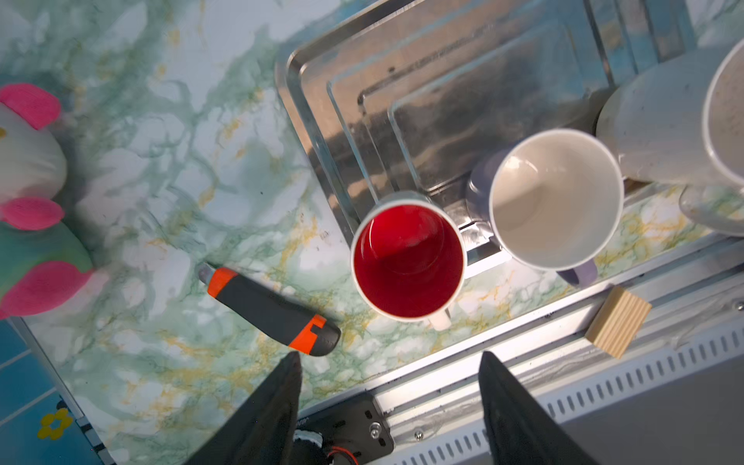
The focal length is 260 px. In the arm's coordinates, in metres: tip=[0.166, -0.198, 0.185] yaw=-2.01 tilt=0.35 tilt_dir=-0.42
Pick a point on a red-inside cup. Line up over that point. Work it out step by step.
Red-inside cup: pixel (409, 262)
Spot straight below the gripper: (384, 249)
Error right in the picture ≈ 0.024 m
Error up in the picture ≈ -0.012 m
Picture right, in the arm's axes = (cos(yaw), sin(yaw)) = (cos(-2.01), sin(-2.01)) = (-0.425, -0.905)
Picture up, in the arm's axes = (-sin(yaw), cos(yaw)) = (0.905, -0.425)
Move = error right * picture right + error up * picture up = 0.024 * (-0.425, -0.905) + (-0.012) * (0.905, -0.425) = (-0.021, -0.017) m
Goal = tip + move = (0.166, -0.198) + (-0.021, -0.017) = (0.145, -0.215) m
Length of the move = sqrt((-0.021)^2 + (-0.017)^2) = 0.027 m
Lined up before moving (within 0.02 m)? 0.027 >= 0.02, so no
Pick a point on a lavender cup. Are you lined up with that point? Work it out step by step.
Lavender cup: pixel (555, 199)
Spot straight below the gripper: (384, 249)
Error right in the picture ≈ 0.149 m
Error up in the picture ≈ 0.050 m
Picture right, in the arm's axes = (cos(yaw), sin(yaw)) = (cos(-2.01), sin(-2.01)) = (-0.425, -0.905)
Picture up, in the arm's axes = (-sin(yaw), cos(yaw)) = (0.905, -0.425)
Move = error right * picture right + error up * picture up = 0.149 * (-0.425, -0.905) + 0.050 * (0.905, -0.425) = (-0.018, -0.156) m
Goal = tip + move = (0.166, -0.198) + (-0.018, -0.156) = (0.148, -0.354) m
Length of the move = sqrt((-0.018)^2 + (-0.156)^2) = 0.157 m
Lined up (within 0.02 m)? 0.157 >= 0.02, so no
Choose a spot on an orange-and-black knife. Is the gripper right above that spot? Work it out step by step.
Orange-and-black knife: pixel (274, 312)
Spot straight below the gripper: (384, 249)
Error right in the picture ≈ -0.114 m
Error up in the picture ≈ -0.060 m
Picture right, in the arm's axes = (cos(yaw), sin(yaw)) = (cos(-2.01), sin(-2.01)) = (-0.425, -0.905)
Picture up, in the arm's axes = (-sin(yaw), cos(yaw)) = (0.905, -0.425)
Move = error right * picture right + error up * picture up = -0.114 * (-0.425, -0.905) + (-0.060) * (0.905, -0.425) = (-0.006, 0.129) m
Goal = tip + move = (0.166, -0.198) + (-0.006, 0.129) = (0.160, -0.069) m
Length of the move = sqrt((-0.006)^2 + 0.129^2) = 0.129 m
Lined up (within 0.02 m)? 0.129 >= 0.02, so no
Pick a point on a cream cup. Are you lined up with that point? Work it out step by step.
Cream cup: pixel (660, 132)
Spot straight below the gripper: (384, 249)
Error right in the picture ≈ 0.191 m
Error up in the picture ≈ 0.095 m
Picture right, in the arm's axes = (cos(yaw), sin(yaw)) = (cos(-2.01), sin(-2.01)) = (-0.425, -0.905)
Picture up, in the arm's axes = (-sin(yaw), cos(yaw)) = (0.905, -0.425)
Move = error right * picture right + error up * picture up = 0.191 * (-0.425, -0.905) + 0.095 * (0.905, -0.425) = (0.005, -0.213) m
Goal = tip + move = (0.166, -0.198) + (0.005, -0.213) = (0.171, -0.411) m
Length of the move = sqrt(0.005^2 + (-0.213)^2) = 0.213 m
Lined up (within 0.02 m)? 0.213 >= 0.02, so no
